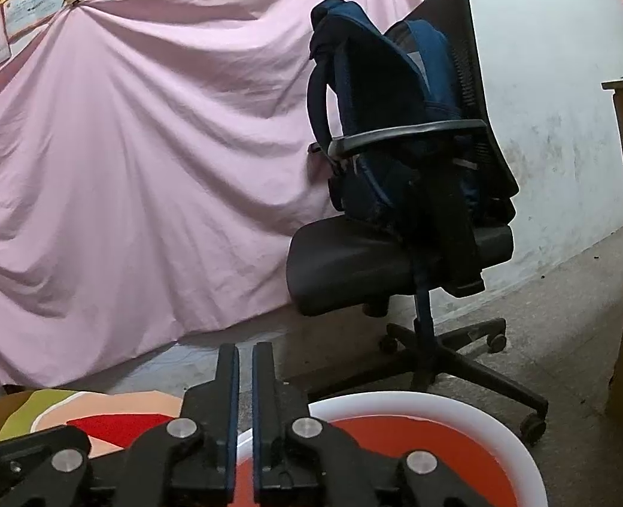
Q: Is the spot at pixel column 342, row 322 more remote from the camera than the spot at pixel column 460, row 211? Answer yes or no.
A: yes
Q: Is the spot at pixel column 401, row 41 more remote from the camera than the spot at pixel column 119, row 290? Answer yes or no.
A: no
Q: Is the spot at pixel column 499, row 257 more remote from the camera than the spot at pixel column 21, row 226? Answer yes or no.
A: no
